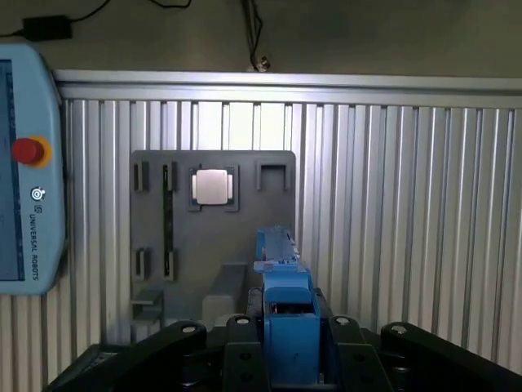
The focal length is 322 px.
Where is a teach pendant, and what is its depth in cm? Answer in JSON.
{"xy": [29, 164], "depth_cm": 36.8}
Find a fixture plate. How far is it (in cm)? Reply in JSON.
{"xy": [213, 246], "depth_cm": 40.9}
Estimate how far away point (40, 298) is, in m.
0.421
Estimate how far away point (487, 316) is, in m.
0.409
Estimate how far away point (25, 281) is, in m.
0.383
